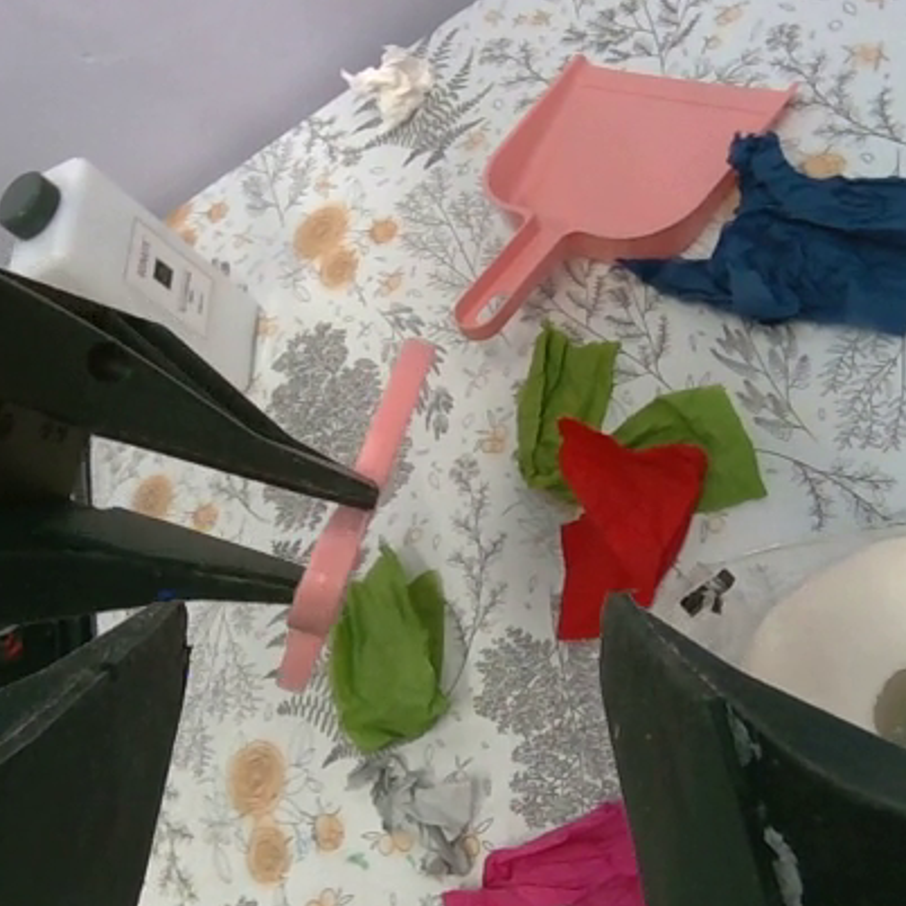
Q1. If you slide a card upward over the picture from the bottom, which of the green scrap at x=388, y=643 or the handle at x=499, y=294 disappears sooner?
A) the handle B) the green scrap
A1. B

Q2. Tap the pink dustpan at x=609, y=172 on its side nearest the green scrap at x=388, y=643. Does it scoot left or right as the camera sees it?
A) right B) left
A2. A

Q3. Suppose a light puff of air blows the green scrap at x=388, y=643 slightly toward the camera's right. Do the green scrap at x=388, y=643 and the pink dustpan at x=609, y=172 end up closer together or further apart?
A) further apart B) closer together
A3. B

